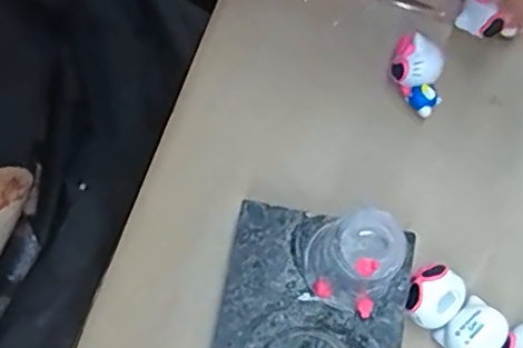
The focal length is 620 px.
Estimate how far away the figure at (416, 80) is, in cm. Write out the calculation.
Opposite edges: (422, 33), (413, 111)
Real size ~ 3.4 cm
Size in the image = sqrt((422 - 413)**2 + (111 - 33)**2) = 79 px
Depth = focal length * real size / size in the image = 620 * 3.4 / 79 = 26.7 cm
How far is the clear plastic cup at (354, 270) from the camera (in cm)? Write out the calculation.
Opposite edges: (382, 210), (322, 301)
Real size ~ 4.1 cm
Size in the image = sqrt((382 - 322)**2 + (301 - 210)**2) = 109 px
Depth = focal length * real size / size in the image = 620 * 4.1 / 109 = 23.3 cm
